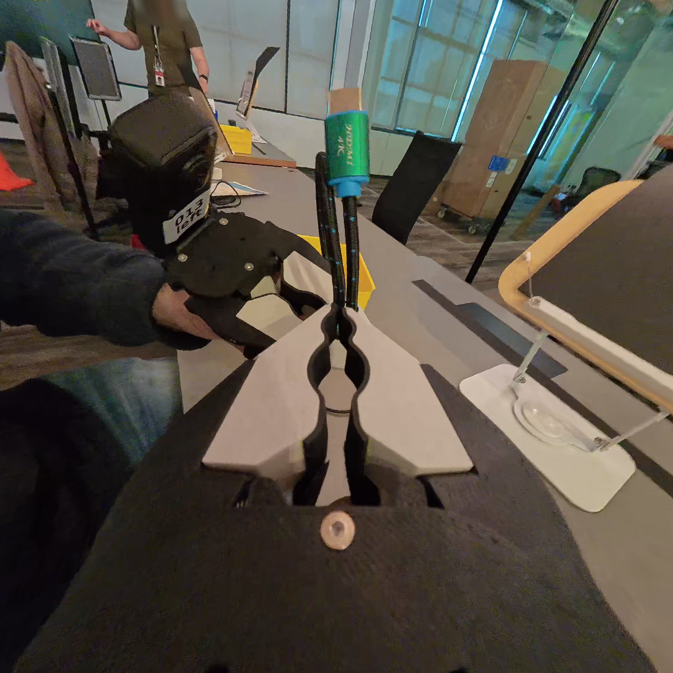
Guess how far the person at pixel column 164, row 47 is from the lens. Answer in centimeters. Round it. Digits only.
217

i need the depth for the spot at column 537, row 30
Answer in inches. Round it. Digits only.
180

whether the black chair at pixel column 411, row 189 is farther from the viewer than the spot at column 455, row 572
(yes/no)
yes

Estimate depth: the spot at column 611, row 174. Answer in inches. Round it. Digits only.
178

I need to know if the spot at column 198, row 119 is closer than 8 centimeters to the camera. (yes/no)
no

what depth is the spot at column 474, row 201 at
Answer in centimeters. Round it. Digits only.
350

